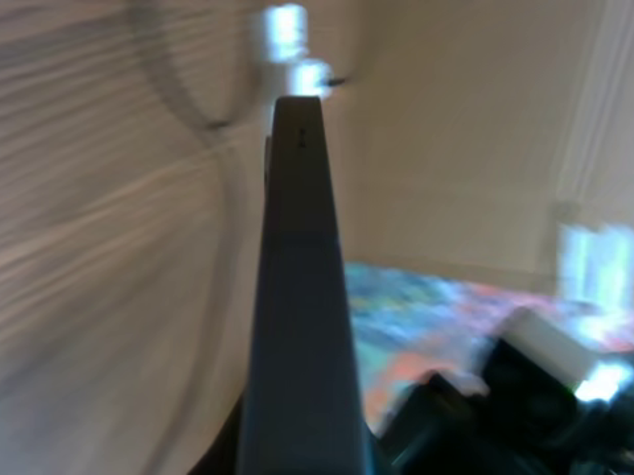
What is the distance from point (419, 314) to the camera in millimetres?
1084

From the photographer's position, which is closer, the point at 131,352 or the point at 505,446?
the point at 505,446

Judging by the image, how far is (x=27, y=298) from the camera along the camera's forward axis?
25.1 cm

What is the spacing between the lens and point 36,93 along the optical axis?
0.238 metres

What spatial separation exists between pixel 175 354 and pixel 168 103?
0.755 ft

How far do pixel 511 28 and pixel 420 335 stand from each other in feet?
2.341

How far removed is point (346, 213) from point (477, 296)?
1.182ft

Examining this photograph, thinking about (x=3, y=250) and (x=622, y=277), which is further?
(x=622, y=277)

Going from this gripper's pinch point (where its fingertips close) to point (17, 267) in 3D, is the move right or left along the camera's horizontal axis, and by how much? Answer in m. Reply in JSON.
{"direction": "left", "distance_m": 0.169}

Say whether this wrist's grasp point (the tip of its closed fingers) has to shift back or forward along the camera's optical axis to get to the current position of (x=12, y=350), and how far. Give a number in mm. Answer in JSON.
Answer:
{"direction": "forward", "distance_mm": 151}

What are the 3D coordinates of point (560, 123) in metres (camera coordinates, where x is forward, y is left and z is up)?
(0.788, -0.441, 0.207)

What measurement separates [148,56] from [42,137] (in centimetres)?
11.4

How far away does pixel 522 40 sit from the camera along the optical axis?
75.7 cm

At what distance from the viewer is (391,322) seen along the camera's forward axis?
1.119 m

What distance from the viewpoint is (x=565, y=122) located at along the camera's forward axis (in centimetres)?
78.5

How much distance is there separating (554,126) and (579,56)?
0.391 feet

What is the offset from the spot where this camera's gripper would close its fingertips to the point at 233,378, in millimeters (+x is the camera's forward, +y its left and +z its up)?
(441, 102, -143)

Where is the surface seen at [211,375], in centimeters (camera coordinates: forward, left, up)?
(48.5, 12.0, -15.7)

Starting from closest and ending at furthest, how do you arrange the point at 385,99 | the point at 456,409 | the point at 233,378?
the point at 456,409, the point at 233,378, the point at 385,99

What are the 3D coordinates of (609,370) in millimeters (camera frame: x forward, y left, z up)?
(167, -113, -51)

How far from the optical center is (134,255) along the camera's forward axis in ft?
1.101

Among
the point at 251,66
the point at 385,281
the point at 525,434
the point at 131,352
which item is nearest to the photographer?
the point at 525,434

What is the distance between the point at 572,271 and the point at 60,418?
36.38 inches

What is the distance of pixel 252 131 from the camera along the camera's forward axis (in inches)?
19.56

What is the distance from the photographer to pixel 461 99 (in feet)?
2.698

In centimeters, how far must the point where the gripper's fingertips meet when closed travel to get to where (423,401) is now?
14.3

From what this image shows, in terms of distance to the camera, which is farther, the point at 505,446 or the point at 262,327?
the point at 505,446
